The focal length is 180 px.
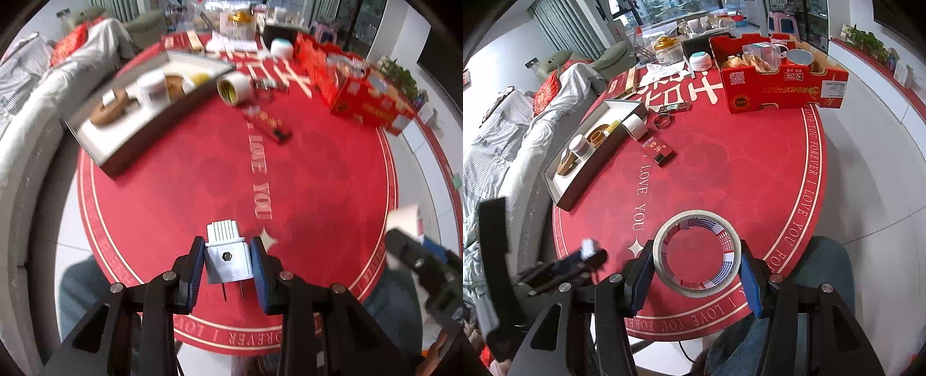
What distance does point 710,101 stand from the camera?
327mm

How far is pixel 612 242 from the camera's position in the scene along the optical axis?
24.1 cm

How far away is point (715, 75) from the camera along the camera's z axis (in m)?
0.385

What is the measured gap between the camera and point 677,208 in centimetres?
23.7

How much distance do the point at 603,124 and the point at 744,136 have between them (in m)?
0.339

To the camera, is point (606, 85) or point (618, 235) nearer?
point (618, 235)

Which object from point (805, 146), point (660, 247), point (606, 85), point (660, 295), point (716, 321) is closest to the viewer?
point (660, 247)

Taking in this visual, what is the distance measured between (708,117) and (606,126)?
0.254 meters

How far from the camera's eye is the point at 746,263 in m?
0.089

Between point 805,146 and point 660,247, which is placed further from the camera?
point 805,146

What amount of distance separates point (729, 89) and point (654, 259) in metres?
0.269

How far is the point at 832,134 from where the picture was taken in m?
0.718

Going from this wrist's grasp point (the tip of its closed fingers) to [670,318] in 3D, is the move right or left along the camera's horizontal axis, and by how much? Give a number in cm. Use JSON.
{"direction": "left", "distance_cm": 3.2}

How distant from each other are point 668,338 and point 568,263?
0.147 m

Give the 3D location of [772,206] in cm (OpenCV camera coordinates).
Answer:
(9.2, 1.1, 20.3)

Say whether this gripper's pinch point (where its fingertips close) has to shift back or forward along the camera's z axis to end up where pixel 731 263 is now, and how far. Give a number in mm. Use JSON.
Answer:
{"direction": "back", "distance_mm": 32}

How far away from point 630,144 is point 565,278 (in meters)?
0.284

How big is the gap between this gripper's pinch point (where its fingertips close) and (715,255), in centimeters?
7.6

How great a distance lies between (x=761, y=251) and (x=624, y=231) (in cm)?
18.7

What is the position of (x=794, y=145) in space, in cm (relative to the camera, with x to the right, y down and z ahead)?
(14.7, -8.0, 23.2)

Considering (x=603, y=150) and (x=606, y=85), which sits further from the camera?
(x=606, y=85)

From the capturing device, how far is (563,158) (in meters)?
0.335

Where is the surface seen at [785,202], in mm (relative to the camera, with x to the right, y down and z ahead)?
(108, 6, 200)

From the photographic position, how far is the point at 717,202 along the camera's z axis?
0.226 meters

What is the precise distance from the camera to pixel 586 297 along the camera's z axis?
63mm

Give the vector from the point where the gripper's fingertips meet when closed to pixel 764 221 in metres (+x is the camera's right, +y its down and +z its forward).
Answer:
(0.079, -0.009, 0.069)

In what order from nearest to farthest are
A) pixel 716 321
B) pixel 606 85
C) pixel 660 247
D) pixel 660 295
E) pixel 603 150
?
pixel 660 247 < pixel 716 321 < pixel 660 295 < pixel 603 150 < pixel 606 85
